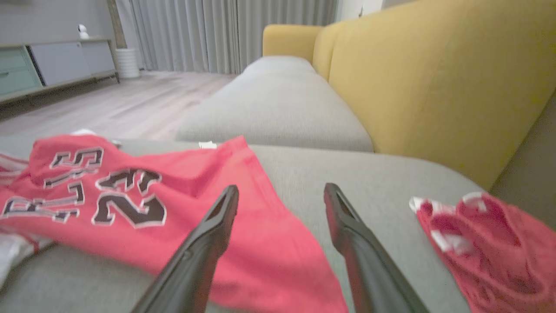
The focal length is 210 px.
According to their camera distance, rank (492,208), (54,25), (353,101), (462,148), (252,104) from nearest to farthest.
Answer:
1. (492,208)
2. (462,148)
3. (252,104)
4. (353,101)
5. (54,25)

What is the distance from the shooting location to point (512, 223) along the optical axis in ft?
0.598

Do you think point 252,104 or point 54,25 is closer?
point 252,104

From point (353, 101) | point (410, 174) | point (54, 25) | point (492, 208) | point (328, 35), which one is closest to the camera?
point (492, 208)

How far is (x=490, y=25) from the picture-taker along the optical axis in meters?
0.365

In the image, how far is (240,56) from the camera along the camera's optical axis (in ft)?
10.586

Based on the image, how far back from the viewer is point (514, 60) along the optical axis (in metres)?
0.382

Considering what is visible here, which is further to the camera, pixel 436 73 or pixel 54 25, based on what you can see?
pixel 54 25

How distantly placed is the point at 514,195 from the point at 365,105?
1.505 feet

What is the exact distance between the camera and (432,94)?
44.7 centimetres

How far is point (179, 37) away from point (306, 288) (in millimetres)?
3952

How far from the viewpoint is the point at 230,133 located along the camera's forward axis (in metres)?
0.553

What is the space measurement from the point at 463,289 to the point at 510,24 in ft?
1.606

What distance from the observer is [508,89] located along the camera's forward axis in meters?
0.410

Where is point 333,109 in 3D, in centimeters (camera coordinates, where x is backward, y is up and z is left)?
(-68.0, 20.5, -17.6)

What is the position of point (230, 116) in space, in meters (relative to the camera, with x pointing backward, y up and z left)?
(-0.590, 0.158, 0.132)

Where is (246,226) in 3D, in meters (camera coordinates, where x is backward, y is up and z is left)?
(-0.201, -0.049, 0.030)

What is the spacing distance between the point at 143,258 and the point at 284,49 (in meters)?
2.687

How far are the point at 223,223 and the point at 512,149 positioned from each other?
0.707 meters

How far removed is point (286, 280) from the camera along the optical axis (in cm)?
15.6

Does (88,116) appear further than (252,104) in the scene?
Yes

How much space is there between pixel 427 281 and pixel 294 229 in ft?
0.406

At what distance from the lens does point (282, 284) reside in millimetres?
155
